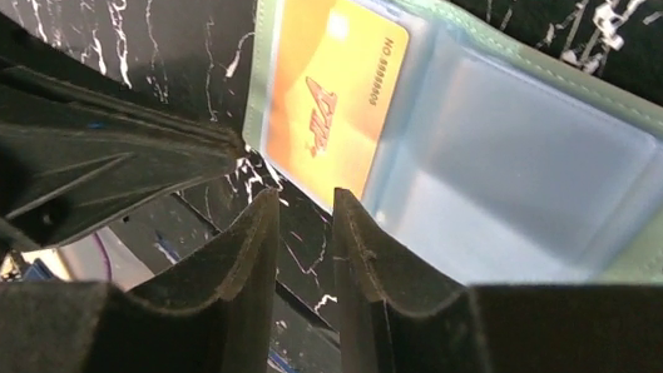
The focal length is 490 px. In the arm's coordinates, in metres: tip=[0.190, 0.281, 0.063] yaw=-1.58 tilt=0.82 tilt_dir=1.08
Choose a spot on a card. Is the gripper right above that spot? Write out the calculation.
Card: pixel (336, 100)
Where the gripper would land: (382, 153)
Offset right in the image ≈ -0.021 m
Offset up in the image ≈ 0.014 m
Image right, in the arm's axes = (cos(yaw), sin(yaw)) = (cos(-1.58), sin(-1.58)) = (-0.009, -1.000)
Image up, in the arm's axes = (-sin(yaw), cos(yaw)) = (1.000, -0.009)
Move = offset right × image right + offset up × image up = -0.021 × (-0.009, -1.000) + 0.014 × (1.000, -0.009) = (0.014, 0.021) m
Target = tip + move = (0.190, 0.281) + (0.014, 0.021) = (0.204, 0.302) m
Length of the move = √(0.014² + 0.021²) = 0.025 m
Lined up (within 0.02 m)? 0.025 ≥ 0.02, so no
